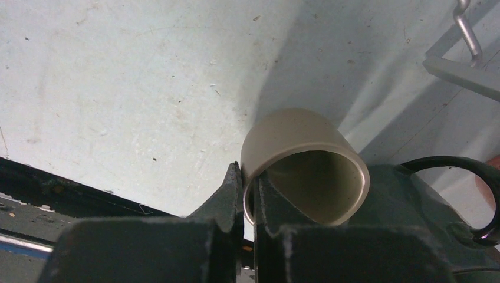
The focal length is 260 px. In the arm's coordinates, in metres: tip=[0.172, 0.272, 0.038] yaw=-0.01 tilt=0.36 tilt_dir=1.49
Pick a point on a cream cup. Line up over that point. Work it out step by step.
Cream cup: at (295, 138)
Going straight down, the gripper lands at: (248, 143)
Gap right in the picture: about 0.021 m
Gap up in the picture: about 0.030 m
Picture right, in the arm's axes = (cos(yaw), sin(yaw)) = (cos(-0.01), sin(-0.01)) = (1.000, -0.010)
Picture up, in the arm's axes = (-sin(yaw), cos(yaw)) = (0.010, 1.000)
Move = gap right * picture right + gap up * picture up = 0.021 * (1.000, -0.010) + 0.030 * (0.010, 1.000) = (0.021, 0.030) m
Goal = tip + move = (0.172, 0.272) + (0.021, 0.030) = (0.193, 0.302) m
Length of the move = sqrt(0.021^2 + 0.030^2) = 0.037 m
Lined up already (within 0.02 m)? 0.037 >= 0.02, so no
